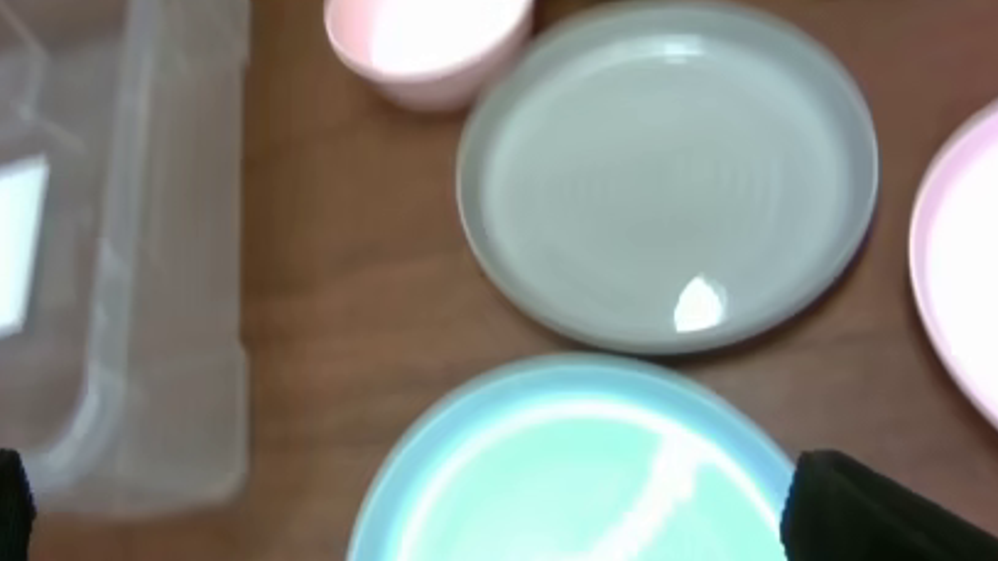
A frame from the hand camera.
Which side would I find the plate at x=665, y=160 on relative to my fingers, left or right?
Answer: right
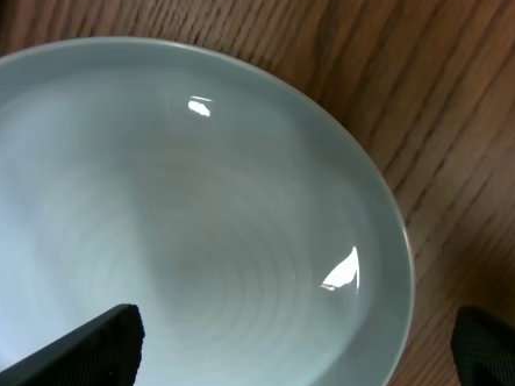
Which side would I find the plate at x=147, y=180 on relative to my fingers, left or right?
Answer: left
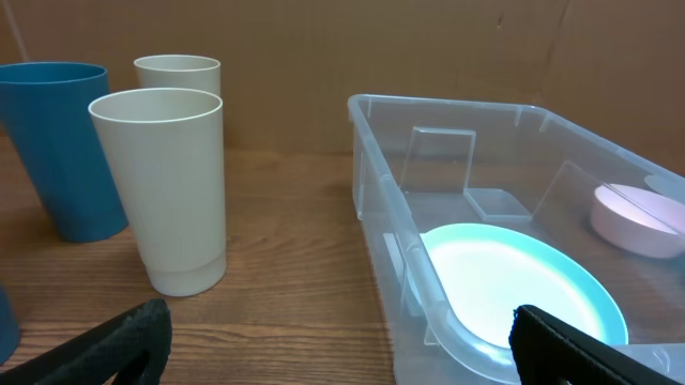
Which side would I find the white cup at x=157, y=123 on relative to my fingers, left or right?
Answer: left
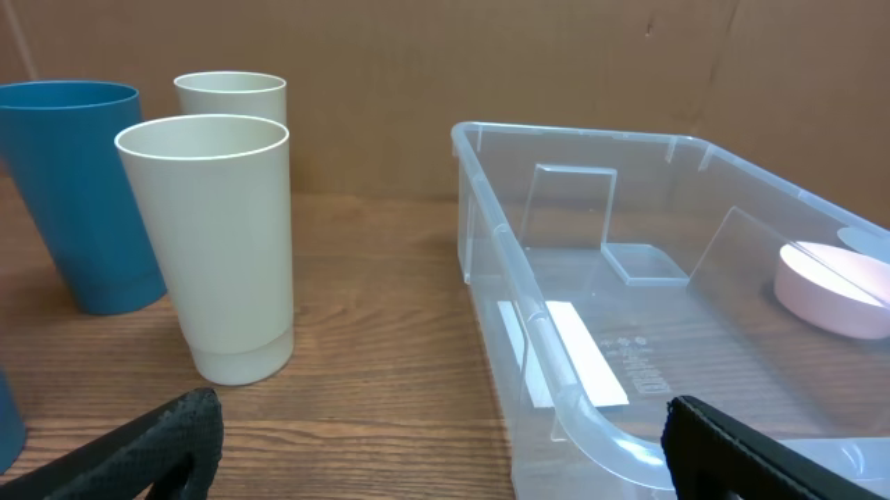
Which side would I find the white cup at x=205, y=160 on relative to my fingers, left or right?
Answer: left
